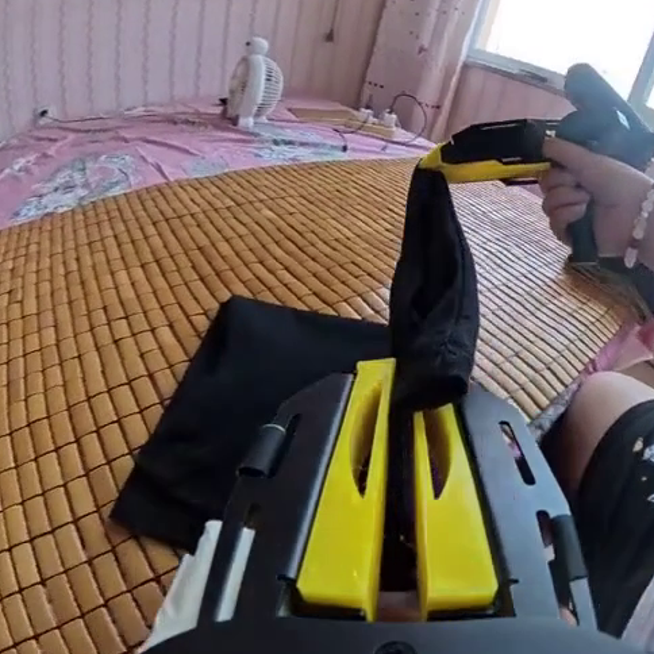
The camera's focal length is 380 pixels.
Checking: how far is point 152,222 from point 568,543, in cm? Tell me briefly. Between point 152,222 and point 568,543, the distance is 74.0 cm.
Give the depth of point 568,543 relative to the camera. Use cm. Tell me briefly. Along the camera's viewing axis, point 568,543 is 5.7 cm out.
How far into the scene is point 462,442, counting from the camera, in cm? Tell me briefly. Point 462,442 lies at roughly 8.5 cm from the camera.
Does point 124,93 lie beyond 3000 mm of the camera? No.
